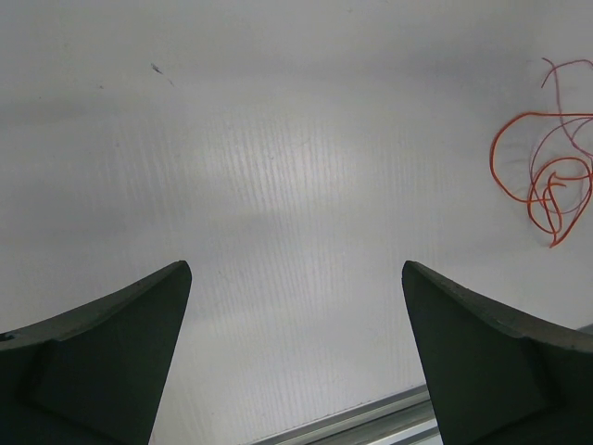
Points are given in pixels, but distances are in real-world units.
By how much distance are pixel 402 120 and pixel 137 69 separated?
0.184 metres

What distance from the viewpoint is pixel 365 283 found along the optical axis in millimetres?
286

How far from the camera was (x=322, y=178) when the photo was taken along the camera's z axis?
261 millimetres

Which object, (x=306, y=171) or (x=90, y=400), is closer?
(x=90, y=400)

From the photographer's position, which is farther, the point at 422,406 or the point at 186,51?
the point at 422,406

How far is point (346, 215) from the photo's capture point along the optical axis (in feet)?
0.890

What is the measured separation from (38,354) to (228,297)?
0.190 metres

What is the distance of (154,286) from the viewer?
0.115m

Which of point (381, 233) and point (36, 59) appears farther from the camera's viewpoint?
point (381, 233)

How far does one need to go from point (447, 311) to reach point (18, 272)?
232mm

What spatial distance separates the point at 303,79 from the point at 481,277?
231mm

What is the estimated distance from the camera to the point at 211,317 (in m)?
0.251

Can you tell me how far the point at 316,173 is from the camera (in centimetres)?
25.8

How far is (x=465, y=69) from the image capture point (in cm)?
28.4

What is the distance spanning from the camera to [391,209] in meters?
0.283

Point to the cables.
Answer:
(546, 175)

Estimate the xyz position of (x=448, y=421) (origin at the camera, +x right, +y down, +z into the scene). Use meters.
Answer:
(0.044, 0.057, 0.106)

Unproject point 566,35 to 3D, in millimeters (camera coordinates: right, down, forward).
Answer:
(232, -167, 311)
